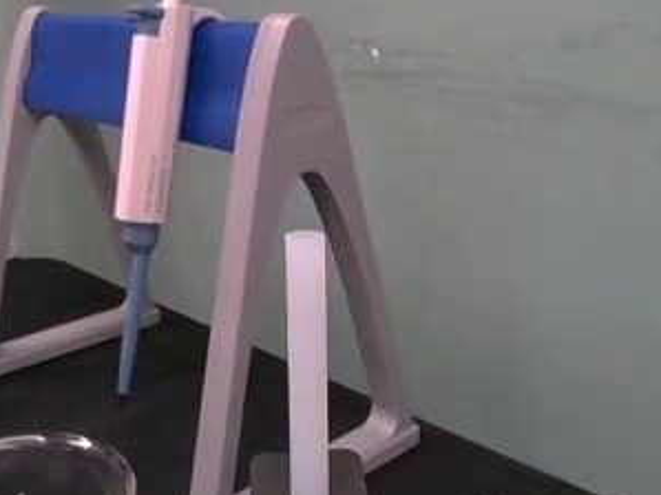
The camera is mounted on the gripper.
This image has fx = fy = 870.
In this image, which is closer: pixel column 237, row 332 or pixel column 589, row 177?
pixel column 237, row 332
By how much does the camera's distance to pixel column 25, row 138 exceed its distance to pixel column 206, row 133, in mm?
157
Work out how far pixel column 206, row 133 is from pixel column 43, row 392. Give it in mm.
279
farther from camera: pixel column 487, row 208 than pixel column 193, row 343? Return a boolean.
true
What is the direct line distance between pixel column 487, row 208 and pixel column 193, row 343, in mm?
308
please estimate depth for pixel column 43, row 392
Give it in mm.
635
Please give distance of pixel column 589, row 177 from pixel column 25, row 138. Give it in mm.
458
